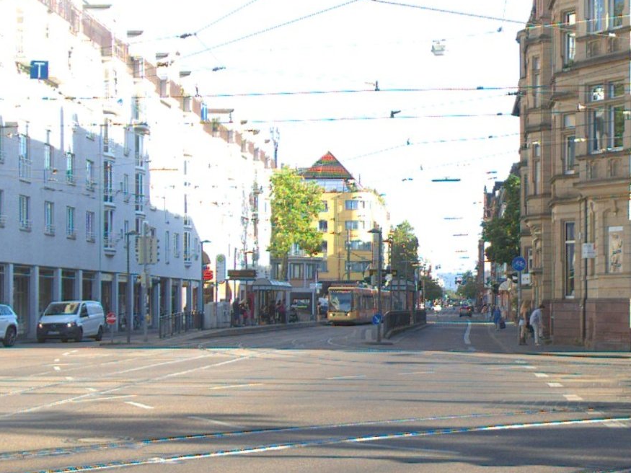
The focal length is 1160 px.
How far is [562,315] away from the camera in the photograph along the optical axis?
148 ft

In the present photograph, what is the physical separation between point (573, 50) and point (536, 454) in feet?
128

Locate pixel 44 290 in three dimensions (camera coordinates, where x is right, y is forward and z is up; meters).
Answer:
(-15.49, 68.93, -3.02)

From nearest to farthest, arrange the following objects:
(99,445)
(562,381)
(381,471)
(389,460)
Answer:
1. (381,471)
2. (389,460)
3. (99,445)
4. (562,381)

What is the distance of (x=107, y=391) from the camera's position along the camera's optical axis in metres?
20.6

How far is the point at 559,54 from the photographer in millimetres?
45925

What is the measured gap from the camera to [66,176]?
63490mm

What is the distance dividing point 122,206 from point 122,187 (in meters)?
1.18

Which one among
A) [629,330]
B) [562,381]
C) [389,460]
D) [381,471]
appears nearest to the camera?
[381,471]

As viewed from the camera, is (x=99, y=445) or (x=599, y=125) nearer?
(x=99, y=445)

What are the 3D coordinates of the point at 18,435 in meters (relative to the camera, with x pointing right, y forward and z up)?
(-3.43, 13.87, -2.21)

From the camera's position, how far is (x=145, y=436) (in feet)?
44.7

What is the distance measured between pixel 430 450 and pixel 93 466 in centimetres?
333

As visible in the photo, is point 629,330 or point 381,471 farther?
point 629,330

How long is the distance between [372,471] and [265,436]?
321 cm

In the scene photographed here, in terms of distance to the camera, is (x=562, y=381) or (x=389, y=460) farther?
(x=562, y=381)

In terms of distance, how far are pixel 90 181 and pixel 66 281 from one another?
26.7 feet

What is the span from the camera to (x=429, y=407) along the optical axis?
1660cm

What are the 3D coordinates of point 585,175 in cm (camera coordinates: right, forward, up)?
(922, 3936, 200)

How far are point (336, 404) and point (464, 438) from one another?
4556mm

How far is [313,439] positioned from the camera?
43.0 feet

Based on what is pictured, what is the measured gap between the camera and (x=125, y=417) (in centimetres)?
1578

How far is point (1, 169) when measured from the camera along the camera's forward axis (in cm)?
5487
